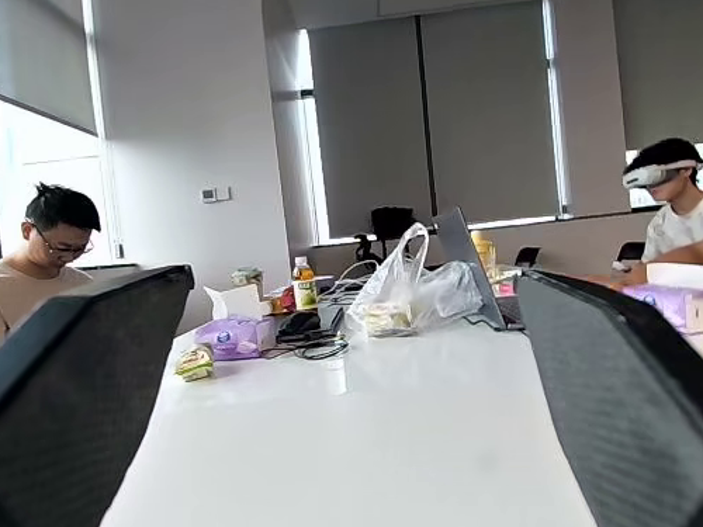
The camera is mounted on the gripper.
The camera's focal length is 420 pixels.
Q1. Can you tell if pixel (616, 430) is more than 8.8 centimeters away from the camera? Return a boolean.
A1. False

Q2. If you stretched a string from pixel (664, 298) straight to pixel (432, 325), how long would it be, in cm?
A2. ~38.4 centimeters.

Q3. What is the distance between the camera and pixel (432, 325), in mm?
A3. ~844 millimeters.

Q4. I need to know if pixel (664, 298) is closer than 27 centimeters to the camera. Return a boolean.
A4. False

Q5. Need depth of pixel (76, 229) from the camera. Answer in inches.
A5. ~48.6 inches.

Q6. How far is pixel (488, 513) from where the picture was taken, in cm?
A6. ~26.3 centimeters.

